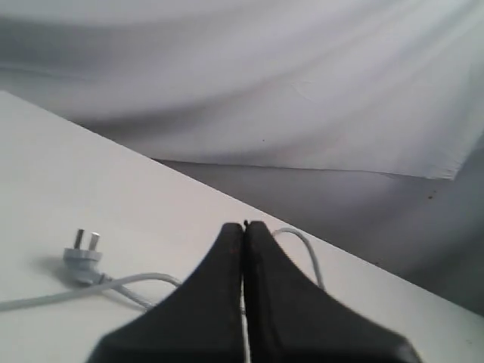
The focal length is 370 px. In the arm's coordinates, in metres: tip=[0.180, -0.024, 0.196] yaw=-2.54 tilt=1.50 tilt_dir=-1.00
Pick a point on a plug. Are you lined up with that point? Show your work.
Plug: pixel (82, 253)
Spot straight below the gripper: below the image
Error right in the image ≈ -0.062 m
Error up in the image ≈ 0.201 m
Image right, in the arm's axes = (cos(yaw), sin(yaw)) = (cos(-2.54), sin(-2.54)) = (-0.824, -0.566)
Image up, in the arm's axes = (-sin(yaw), cos(yaw)) = (0.566, -0.824)
Move = error right × image right + error up × image up = -0.062 × (-0.824, -0.566) + 0.201 × (0.566, -0.824) = (0.165, -0.131) m
Goal = tip + move = (0.180, -0.024) + (0.165, -0.131) = (0.345, -0.155) m
Length of the move = √(0.165² + (-0.131)²) = 0.211 m
Lined up (within 0.02 m)? 0.211 ≥ 0.02, so no
